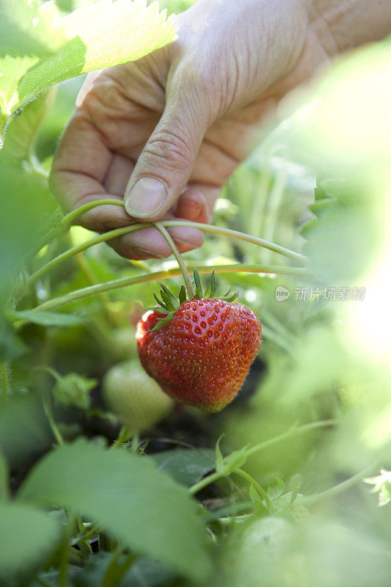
(1) How far back from the lens is the green calyx @ column 182, row 297?
[A] 0.38 m
[B] 0.13 m
[C] 0.26 m
[D] 0.18 m
Solution: [C]
(2) The strawberry @ column 199, row 347 width?
[A] 0.04 m
[B] 0.02 m
Solution: [A]
(3) Tell me how long the green calyx @ column 182, row 297 is, end to end. In metres, please. Roughly is fine.
Solution: 0.03 m.
(4) Tell me how far into the scene the strawberry stem @ column 164, row 276 sits, measured from the camera.
[A] 0.17 m
[B] 0.28 m
Solution: [B]
